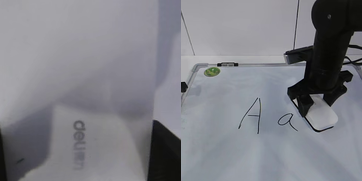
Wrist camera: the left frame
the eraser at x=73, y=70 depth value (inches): 4
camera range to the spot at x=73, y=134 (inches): 4
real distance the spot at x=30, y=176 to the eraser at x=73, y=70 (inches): 2
